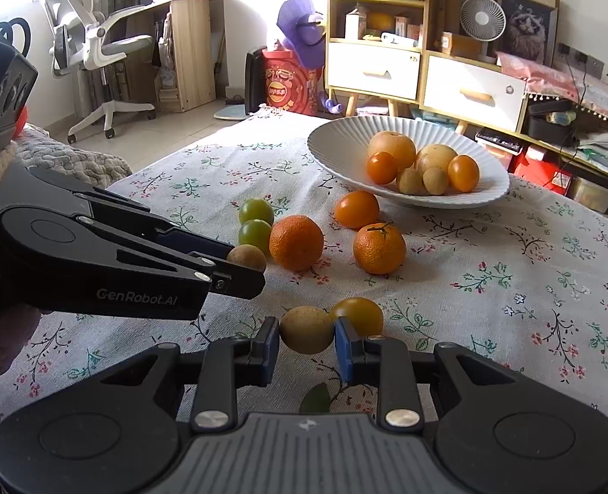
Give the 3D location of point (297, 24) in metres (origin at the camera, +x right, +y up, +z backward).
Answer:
(-0.028, 0.902, -1.092)

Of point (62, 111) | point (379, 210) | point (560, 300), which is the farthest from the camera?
point (62, 111)

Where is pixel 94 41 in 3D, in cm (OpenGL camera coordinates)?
(-99.4, 97.5, -105.7)

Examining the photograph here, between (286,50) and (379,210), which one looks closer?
(379,210)

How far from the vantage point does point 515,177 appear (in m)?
0.346

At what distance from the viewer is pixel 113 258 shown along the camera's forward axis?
0.092 m

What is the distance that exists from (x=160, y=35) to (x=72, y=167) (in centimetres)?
156.9

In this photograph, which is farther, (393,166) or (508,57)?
(508,57)

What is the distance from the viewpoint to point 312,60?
1206mm

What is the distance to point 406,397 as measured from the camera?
2.48 inches

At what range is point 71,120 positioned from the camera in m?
1.691

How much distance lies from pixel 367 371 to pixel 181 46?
188.6 cm

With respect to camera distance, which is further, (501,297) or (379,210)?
(379,210)

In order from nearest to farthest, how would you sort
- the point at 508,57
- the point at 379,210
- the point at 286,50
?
the point at 379,210, the point at 508,57, the point at 286,50

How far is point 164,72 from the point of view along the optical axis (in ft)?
5.032

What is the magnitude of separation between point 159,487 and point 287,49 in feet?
4.836

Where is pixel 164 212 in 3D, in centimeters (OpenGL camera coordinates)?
(-12.4, 3.1, -27.0)

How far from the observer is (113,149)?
4.258 ft

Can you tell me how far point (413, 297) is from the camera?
0.682ft

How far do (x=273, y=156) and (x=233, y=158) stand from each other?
0.047 m

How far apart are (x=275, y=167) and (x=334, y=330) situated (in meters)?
0.243

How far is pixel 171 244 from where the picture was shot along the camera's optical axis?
17.4cm

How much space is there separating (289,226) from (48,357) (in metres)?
0.189
